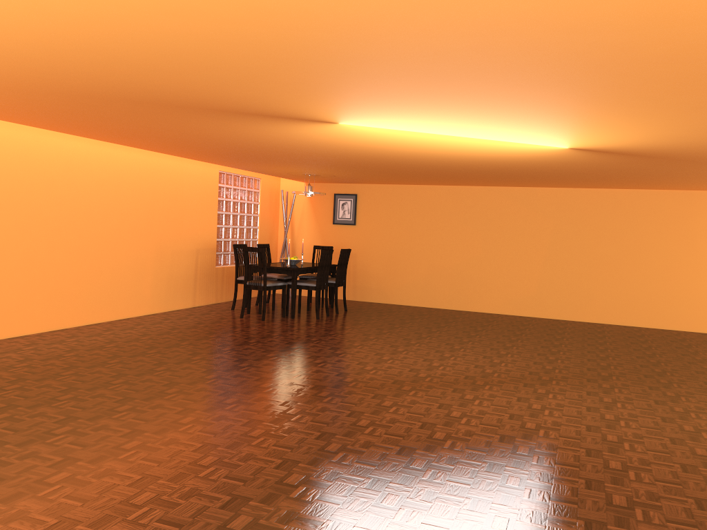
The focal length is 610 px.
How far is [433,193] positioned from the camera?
854 cm

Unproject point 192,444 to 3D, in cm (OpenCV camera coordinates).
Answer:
(-75, 84, 288)

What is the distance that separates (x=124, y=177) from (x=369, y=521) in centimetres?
505

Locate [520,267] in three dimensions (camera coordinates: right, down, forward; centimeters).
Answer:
(223, 3, 815)

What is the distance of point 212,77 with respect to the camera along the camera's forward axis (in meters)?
2.83

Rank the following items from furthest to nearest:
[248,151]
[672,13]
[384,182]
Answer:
1. [384,182]
2. [248,151]
3. [672,13]

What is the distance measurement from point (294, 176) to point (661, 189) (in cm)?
460

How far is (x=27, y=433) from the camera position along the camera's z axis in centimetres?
292

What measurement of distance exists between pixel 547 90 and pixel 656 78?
45 cm

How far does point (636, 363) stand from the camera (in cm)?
534

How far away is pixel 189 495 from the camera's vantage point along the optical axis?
7.69ft

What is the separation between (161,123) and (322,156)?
182 centimetres

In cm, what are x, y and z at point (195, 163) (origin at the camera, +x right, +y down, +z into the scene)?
(-190, -122, 736)

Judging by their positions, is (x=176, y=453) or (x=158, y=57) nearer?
(x=158, y=57)

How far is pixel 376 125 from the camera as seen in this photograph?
3.92 m

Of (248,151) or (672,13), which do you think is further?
(248,151)

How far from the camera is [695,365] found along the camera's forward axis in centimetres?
537

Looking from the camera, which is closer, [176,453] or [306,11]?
[306,11]

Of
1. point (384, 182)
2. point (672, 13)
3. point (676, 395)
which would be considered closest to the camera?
point (672, 13)

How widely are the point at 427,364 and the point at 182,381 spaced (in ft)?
6.33

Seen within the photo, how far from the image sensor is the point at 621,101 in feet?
9.57

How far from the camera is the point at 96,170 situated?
19.3 ft

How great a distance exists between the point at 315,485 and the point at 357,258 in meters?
6.57
